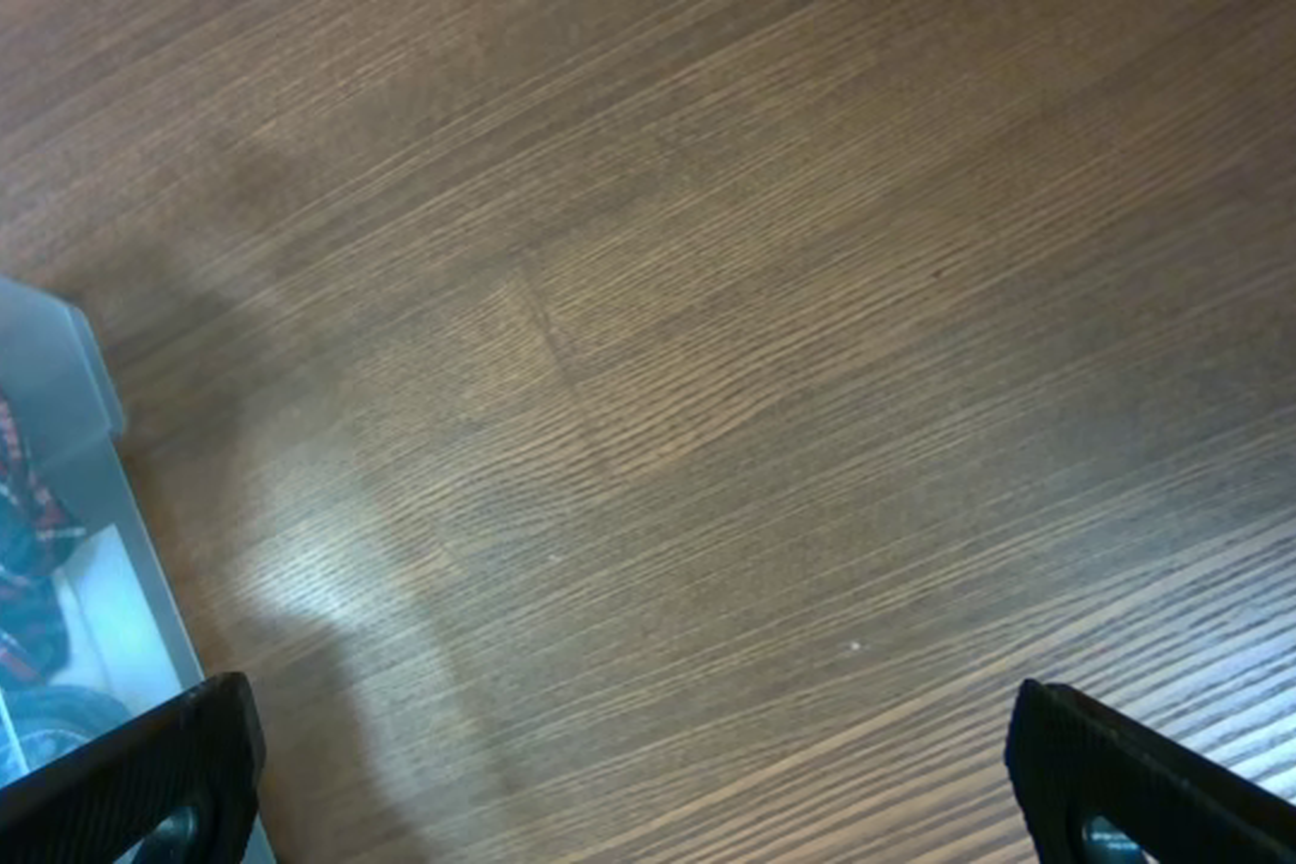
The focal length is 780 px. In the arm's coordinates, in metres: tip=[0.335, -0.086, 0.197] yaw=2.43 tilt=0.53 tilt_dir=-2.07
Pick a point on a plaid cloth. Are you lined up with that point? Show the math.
Plaid cloth: at (13, 529)
Spot straight below the gripper: (721, 566)
Error right in the image ≈ -0.249 m
Error up in the image ≈ 0.013 m
Image right, in the arm's axes = (cos(yaw), sin(yaw)) = (cos(2.43), sin(2.43)) = (-0.757, 0.653)
Image up, in the arm's axes = (-sin(yaw), cos(yaw)) = (-0.653, -0.757)
Move = error right × image right + error up × image up = -0.249 × (-0.757, 0.653) + 0.013 × (-0.653, -0.757) = (0.180, -0.172) m
Goal = tip + move = (0.335, -0.086) + (0.180, -0.172) = (0.515, -0.258) m
Distance to move = √(0.180² + (-0.172)²) = 0.249 m
Lined up (within 0.02 m)? 0.249 ≥ 0.02, so no
